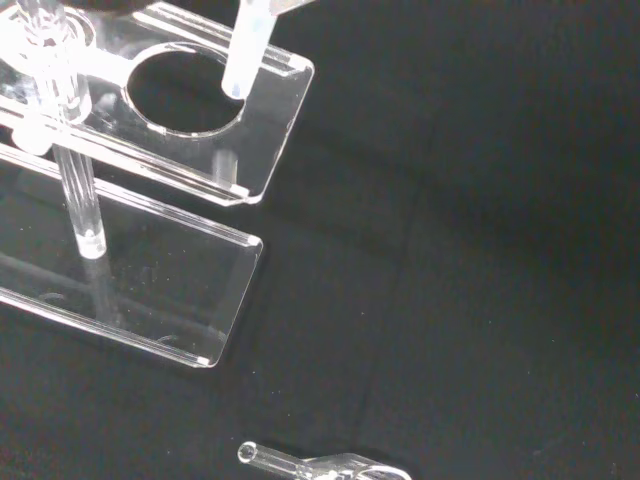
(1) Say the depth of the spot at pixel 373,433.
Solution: It's about 38.3 centimetres away.
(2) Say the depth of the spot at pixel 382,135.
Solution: It's about 49.6 centimetres away.
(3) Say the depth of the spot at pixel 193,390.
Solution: It's about 37.0 centimetres away.
